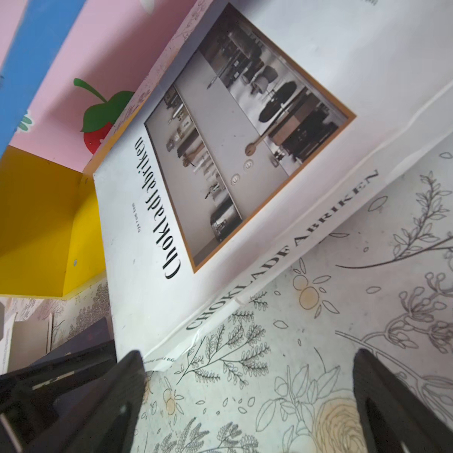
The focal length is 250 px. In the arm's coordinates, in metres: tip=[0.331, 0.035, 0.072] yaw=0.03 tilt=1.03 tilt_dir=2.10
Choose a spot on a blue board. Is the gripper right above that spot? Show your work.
Blue board: pixel (50, 16)
Where the gripper would land: (318, 354)
Offset right in the picture ≈ -0.026 m
Offset up in the picture ≈ 0.110 m
Picture right, in the arm's axes = (cos(yaw), sin(yaw)) = (cos(0.03), sin(0.03)) = (1.000, 0.030)
Picture up, in the arm's axes = (-sin(yaw), cos(yaw)) = (-0.030, 1.000)
Move = offset right * picture right + offset up * picture up = -0.026 * (1.000, 0.030) + 0.110 * (-0.030, 1.000) = (-0.029, 0.109) m
New position = tip + move = (0.331, 0.035) + (-0.029, 0.109) = (0.302, 0.144) m
Distance to move = sqrt((-0.029)^2 + 0.109^2) = 0.113 m
Lined up (within 0.02 m)? 0.113 >= 0.02, so no
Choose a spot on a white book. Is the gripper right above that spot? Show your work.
White book: pixel (304, 98)
Where the gripper would land: (318, 354)
Offset right in the picture ≈ 0.028 m, after correcting for the viewing angle (in raw pixels, the point is left of the landing spot)
Offset up in the picture ≈ 0.117 m
Picture right, in the arm's axes = (cos(yaw), sin(yaw)) = (cos(0.03), sin(0.03)) = (1.000, 0.030)
Picture up, in the arm's axes = (-sin(yaw), cos(yaw)) = (-0.030, 1.000)
Move = offset right * picture right + offset up * picture up = 0.028 * (1.000, 0.030) + 0.117 * (-0.030, 1.000) = (0.024, 0.118) m
New position = tip + move = (0.331, 0.035) + (0.024, 0.118) = (0.355, 0.153) m
Distance to move = sqrt(0.024^2 + 0.118^2) = 0.120 m
Lined up (within 0.02 m)? 0.120 >= 0.02, so no
